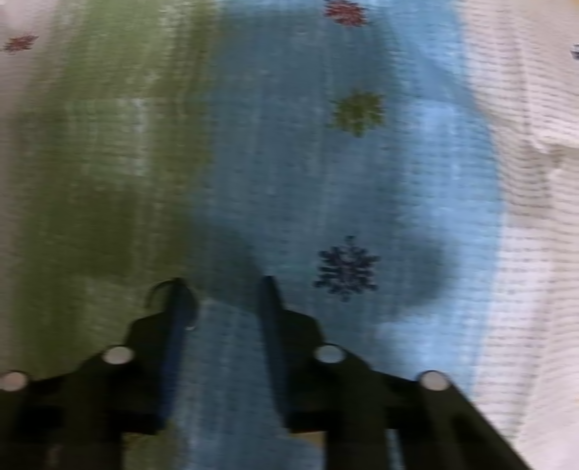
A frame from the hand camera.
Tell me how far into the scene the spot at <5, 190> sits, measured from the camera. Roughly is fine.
13 cm

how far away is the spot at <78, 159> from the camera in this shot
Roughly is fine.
13 cm

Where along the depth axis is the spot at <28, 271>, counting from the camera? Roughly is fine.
13 cm

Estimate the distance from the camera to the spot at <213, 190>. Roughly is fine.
13 cm

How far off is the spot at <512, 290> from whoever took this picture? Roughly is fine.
12 cm

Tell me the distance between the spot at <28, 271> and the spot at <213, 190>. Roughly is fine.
10 cm

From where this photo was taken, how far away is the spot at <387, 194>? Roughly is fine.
12 cm

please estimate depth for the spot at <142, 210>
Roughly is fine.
13 cm

